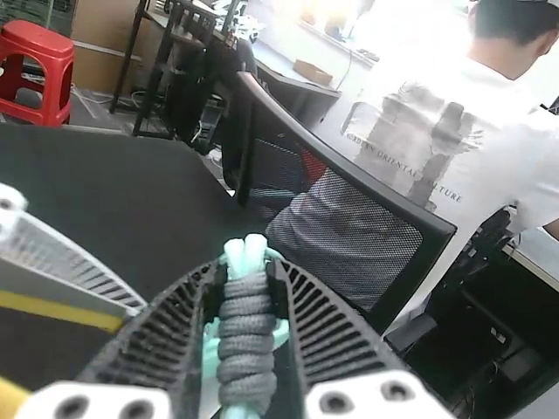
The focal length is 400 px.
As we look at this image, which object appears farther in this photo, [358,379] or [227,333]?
[227,333]

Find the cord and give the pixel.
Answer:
[245, 341]

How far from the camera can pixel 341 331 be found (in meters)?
0.09

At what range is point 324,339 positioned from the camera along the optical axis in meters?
0.09

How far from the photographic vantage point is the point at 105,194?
576 mm

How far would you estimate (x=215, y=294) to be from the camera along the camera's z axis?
0.353 ft

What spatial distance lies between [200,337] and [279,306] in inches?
1.06

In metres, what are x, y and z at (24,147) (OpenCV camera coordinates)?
(-0.365, -0.083, 0.583)

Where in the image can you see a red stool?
(35, 52)

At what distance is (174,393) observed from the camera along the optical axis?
0.07 meters

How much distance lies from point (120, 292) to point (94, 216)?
419 mm

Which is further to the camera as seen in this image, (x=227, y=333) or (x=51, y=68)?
(x=51, y=68)

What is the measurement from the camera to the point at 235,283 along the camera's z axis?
11.2 cm

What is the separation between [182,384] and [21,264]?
0.08 meters

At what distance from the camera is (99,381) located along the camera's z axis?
76 mm

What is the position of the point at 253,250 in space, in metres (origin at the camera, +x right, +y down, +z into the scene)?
(-0.006, 0.014, 0.119)

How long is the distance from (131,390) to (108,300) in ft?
0.26

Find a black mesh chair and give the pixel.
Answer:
(349,236)

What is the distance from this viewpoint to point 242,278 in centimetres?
11.4
